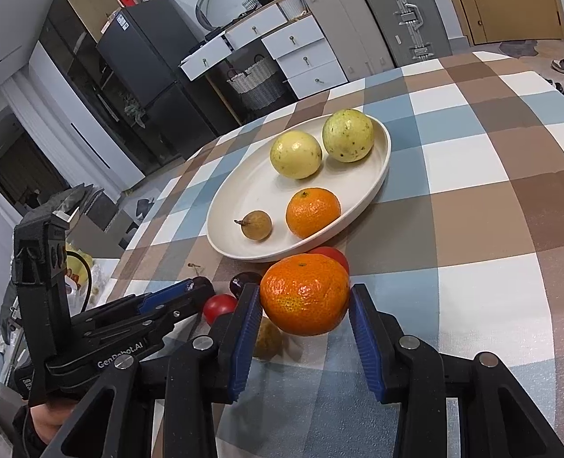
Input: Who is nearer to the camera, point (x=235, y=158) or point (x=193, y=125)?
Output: point (x=235, y=158)
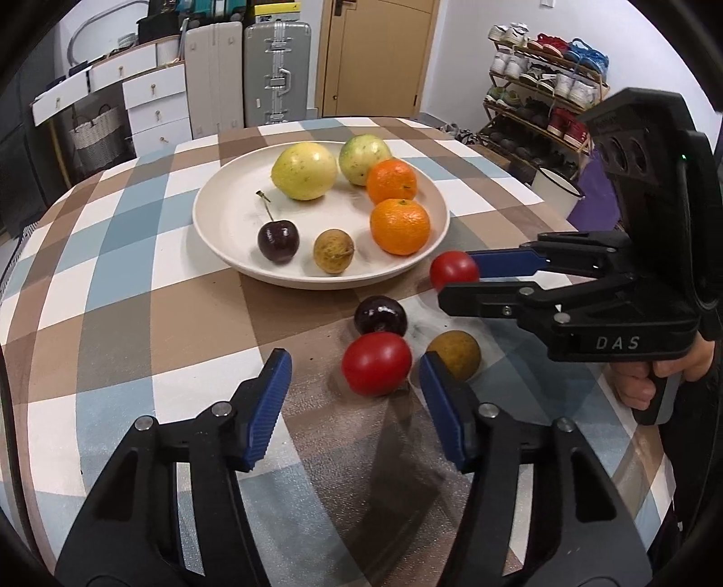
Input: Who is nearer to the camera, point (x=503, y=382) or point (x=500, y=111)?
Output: point (x=503, y=382)
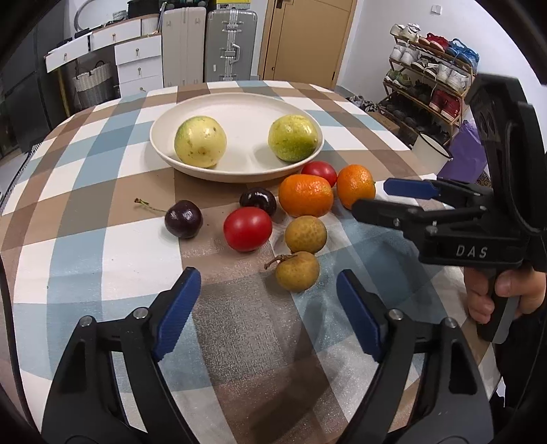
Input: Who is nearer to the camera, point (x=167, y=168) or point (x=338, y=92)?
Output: point (x=167, y=168)
